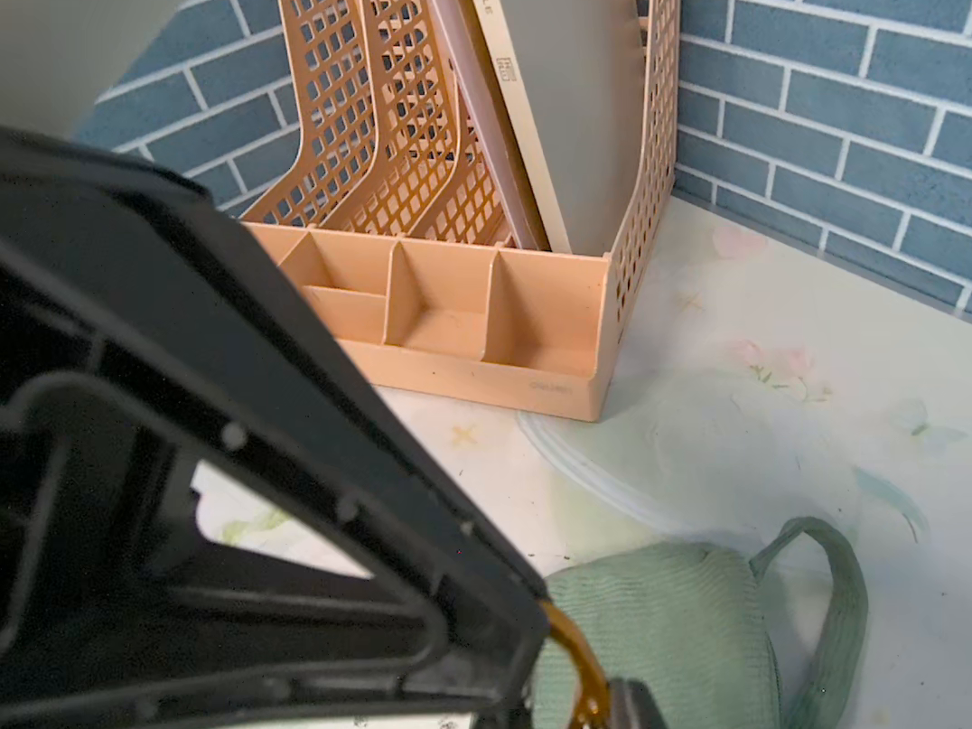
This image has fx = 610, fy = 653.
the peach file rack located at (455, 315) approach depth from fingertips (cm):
38.5
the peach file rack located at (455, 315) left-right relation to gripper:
left
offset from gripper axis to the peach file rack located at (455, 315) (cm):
7.9 left, 9.9 down
